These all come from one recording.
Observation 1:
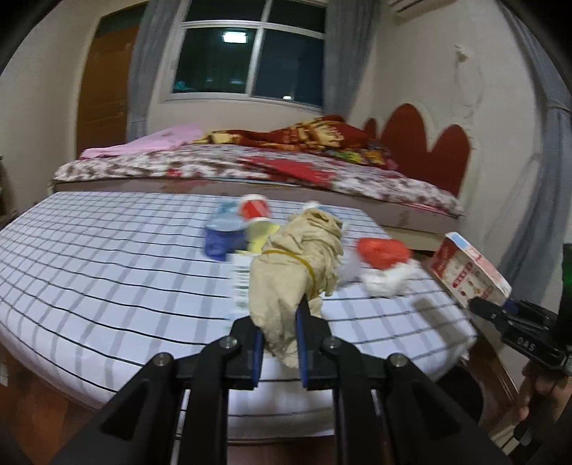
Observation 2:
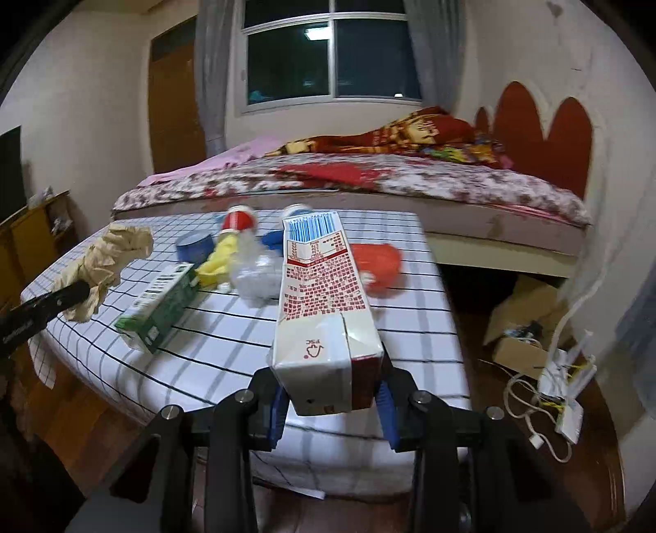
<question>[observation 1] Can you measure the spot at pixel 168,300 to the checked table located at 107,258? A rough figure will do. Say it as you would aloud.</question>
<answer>Sixteen centimetres</answer>
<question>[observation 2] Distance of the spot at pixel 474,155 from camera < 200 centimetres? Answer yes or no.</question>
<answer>Yes</answer>
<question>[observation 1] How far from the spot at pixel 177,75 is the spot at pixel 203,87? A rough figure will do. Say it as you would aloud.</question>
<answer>Thirty-two centimetres</answer>
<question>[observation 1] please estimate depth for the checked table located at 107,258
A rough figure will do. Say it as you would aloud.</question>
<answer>Twenty-eight centimetres</answer>
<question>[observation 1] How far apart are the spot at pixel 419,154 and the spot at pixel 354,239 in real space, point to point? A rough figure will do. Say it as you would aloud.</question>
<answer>One hundred seventeen centimetres</answer>
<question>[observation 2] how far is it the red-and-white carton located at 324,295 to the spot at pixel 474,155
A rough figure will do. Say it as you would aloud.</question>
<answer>One hundred forty-three centimetres</answer>
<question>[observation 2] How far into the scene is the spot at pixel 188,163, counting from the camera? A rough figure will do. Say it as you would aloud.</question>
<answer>Two hundred one centimetres</answer>
